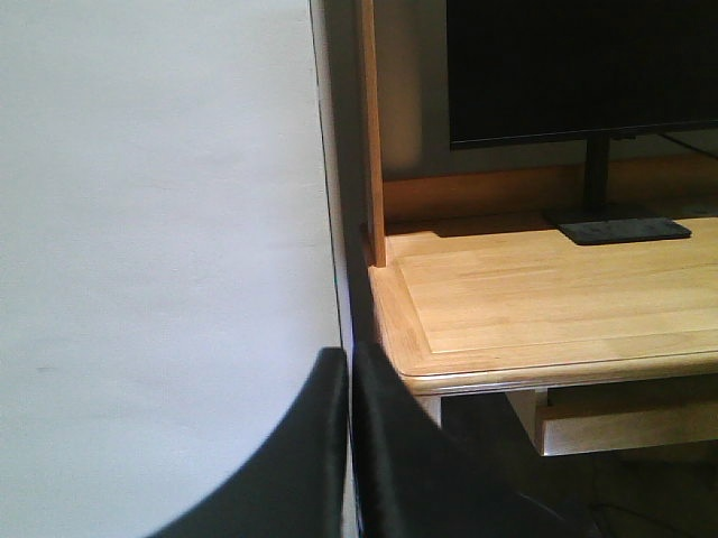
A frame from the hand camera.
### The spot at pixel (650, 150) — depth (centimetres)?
104 cm.

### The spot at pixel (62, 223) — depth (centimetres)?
78 cm.

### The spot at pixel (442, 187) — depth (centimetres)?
102 cm.

